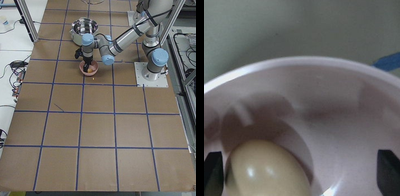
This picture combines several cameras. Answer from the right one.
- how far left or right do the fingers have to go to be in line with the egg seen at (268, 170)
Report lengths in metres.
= left: 0.017
